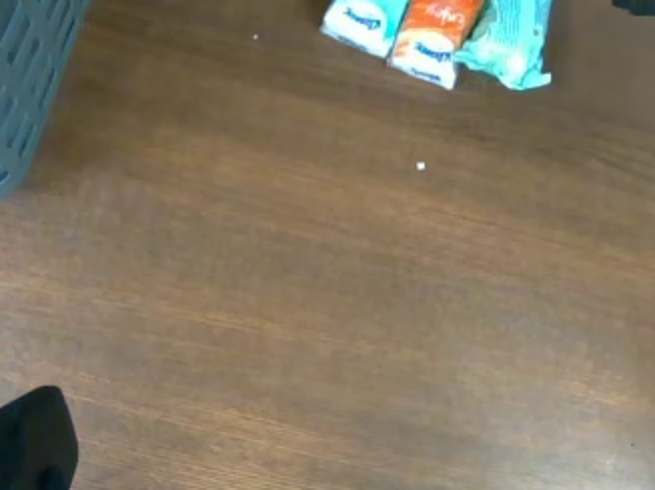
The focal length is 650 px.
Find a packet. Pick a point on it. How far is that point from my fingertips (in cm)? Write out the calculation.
Where the fingertips would meet: at (394, 419), depth ≈ 9.5 cm
Packet: at (445, 7), depth ≈ 46.8 cm
Ahead = object depth − fingertip depth = 46.8 − 9.5 = 37.3 cm
Right of the fingertips ≈ 3.3 cm
Down from the fingertips ≈ -16.5 cm
Straight-line distance = √(ahead² + right² + down²) = √(37.3² + 3.3² + (-16.5)²) = 40.9 cm
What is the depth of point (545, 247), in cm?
47.9
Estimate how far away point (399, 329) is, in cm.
44.4
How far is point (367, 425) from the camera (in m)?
0.426
